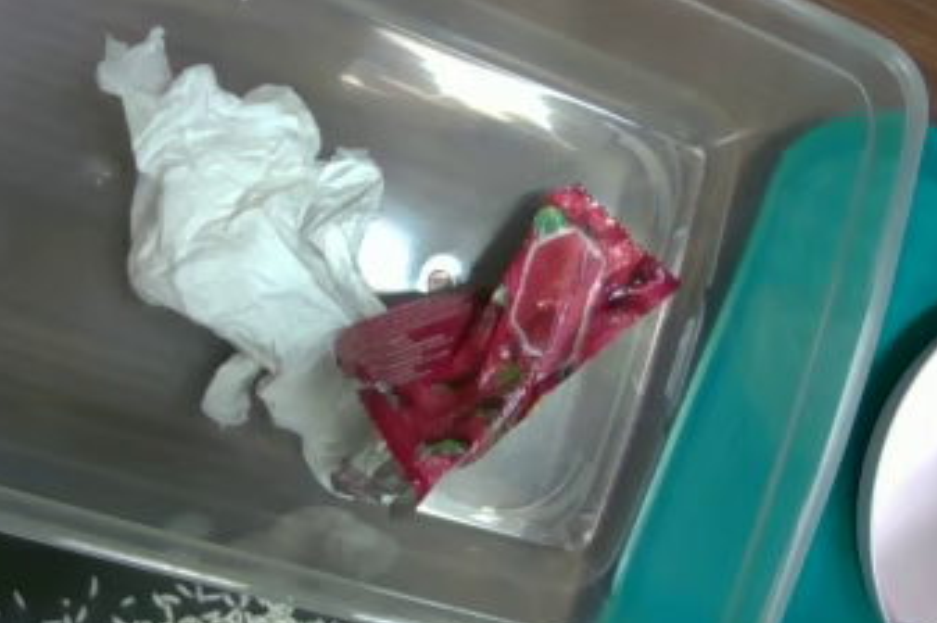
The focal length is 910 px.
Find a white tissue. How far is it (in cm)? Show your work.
Pixel: (248, 218)
Edge pixels: (129, 276), (359, 240)
Size in pixels = sqrt((359 - 129)^2 + (276 - 240)^2) = 233 px
Real size ≈ 7.1 cm
Depth = focal length * real size / size in pixels = 910 * 7.1 / 233 = 27.7 cm
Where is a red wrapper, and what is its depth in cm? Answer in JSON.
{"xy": [460, 357], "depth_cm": 29.2}
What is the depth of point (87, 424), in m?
0.306
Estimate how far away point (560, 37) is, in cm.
32.0
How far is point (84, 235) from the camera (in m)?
0.304
